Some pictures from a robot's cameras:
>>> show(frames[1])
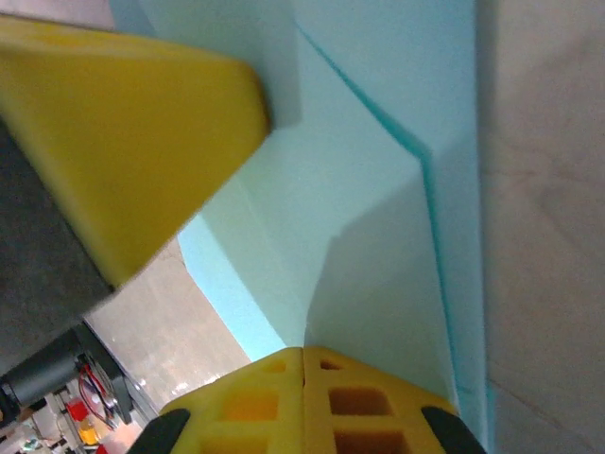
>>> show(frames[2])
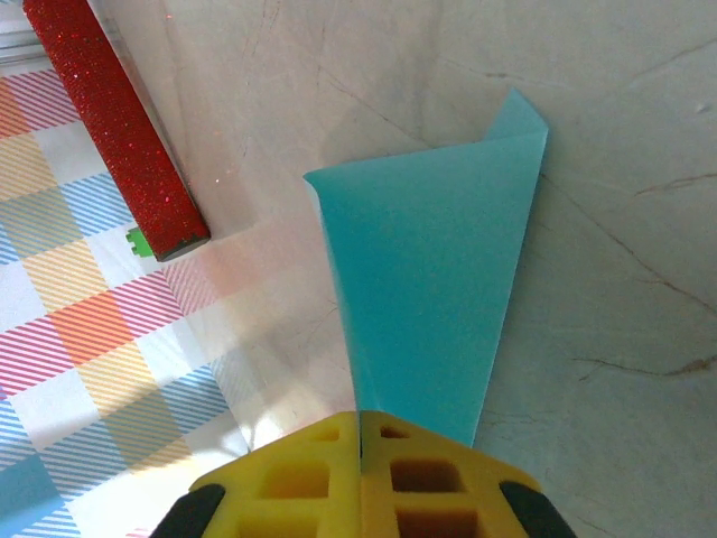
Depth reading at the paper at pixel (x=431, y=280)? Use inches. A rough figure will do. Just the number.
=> 4
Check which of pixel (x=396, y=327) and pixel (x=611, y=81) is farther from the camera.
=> pixel (x=396, y=327)
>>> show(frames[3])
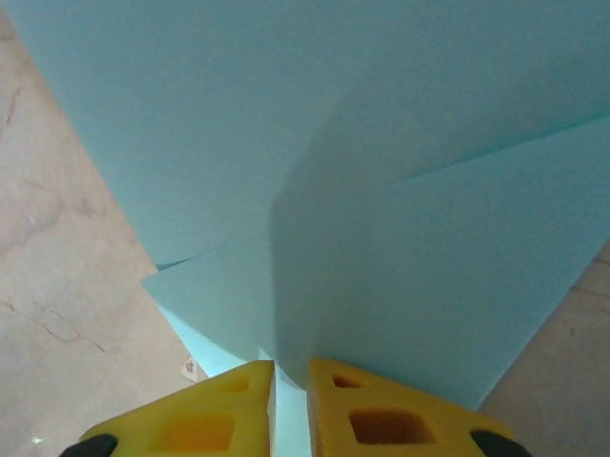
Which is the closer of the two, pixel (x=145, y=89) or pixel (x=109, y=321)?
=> pixel (x=145, y=89)
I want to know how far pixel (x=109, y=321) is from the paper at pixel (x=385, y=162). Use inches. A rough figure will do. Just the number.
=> 4
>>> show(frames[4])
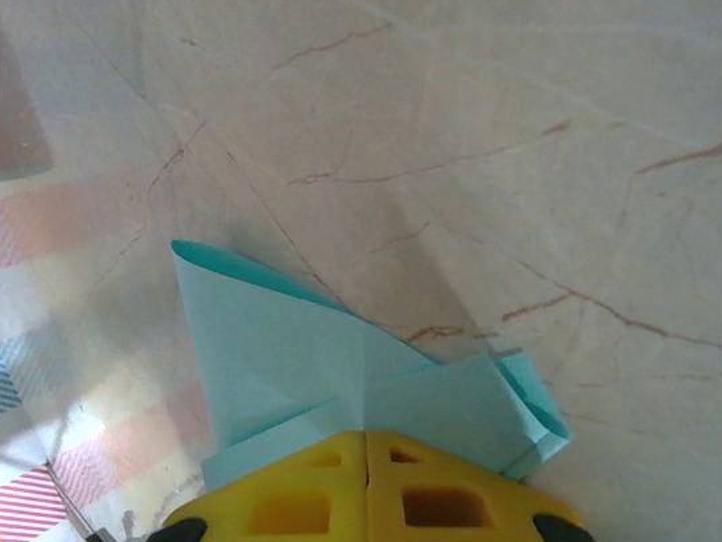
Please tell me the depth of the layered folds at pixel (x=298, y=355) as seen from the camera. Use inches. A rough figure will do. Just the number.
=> 4
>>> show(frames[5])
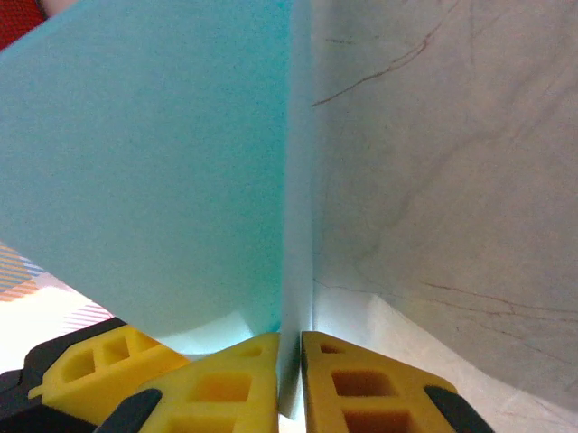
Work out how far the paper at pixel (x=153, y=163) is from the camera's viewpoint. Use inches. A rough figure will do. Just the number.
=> 3
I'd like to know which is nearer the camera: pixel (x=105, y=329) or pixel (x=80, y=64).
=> pixel (x=80, y=64)
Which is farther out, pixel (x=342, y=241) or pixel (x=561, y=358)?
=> pixel (x=342, y=241)
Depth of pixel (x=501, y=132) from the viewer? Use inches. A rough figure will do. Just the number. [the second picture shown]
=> 3
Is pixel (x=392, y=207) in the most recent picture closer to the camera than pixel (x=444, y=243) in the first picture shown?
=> nope
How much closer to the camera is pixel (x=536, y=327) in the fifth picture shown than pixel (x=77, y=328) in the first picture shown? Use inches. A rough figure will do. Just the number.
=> 10
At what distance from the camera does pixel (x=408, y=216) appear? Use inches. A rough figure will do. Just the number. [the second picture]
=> 4
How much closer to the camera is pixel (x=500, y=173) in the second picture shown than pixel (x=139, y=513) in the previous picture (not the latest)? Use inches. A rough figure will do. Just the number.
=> 8
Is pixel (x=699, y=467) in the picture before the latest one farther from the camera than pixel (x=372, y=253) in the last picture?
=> nope
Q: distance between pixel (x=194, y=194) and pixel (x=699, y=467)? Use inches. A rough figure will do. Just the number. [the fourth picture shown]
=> 4
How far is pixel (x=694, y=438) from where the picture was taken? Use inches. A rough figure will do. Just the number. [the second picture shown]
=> 3
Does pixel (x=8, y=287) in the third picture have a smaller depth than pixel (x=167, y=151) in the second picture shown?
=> yep
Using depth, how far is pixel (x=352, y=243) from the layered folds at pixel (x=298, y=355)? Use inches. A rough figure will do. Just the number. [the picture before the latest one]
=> 1
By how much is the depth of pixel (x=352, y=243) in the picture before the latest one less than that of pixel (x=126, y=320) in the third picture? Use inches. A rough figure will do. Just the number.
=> 2
